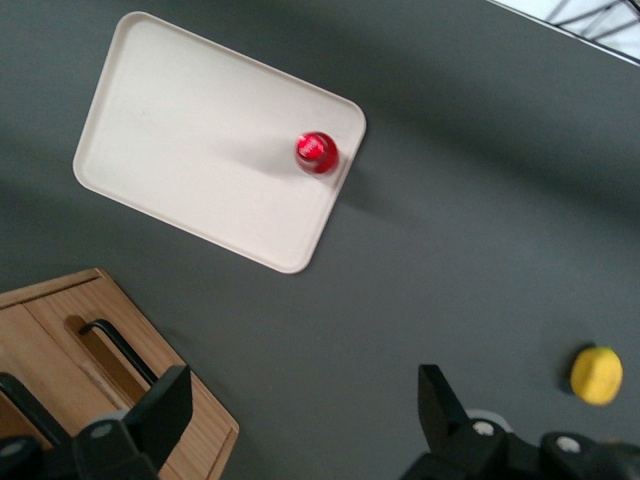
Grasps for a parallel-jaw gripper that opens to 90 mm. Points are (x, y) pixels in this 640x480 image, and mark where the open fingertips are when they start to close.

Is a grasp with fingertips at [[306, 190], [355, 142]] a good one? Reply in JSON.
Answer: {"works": false, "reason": "slips"}

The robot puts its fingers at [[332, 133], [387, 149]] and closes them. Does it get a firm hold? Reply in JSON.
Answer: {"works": false, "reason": "finger_hits_object"}

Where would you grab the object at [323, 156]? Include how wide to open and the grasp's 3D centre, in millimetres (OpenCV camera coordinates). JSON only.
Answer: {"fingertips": [[291, 164], [343, 140]], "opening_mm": 69, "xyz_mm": [-9, -106, 464]}

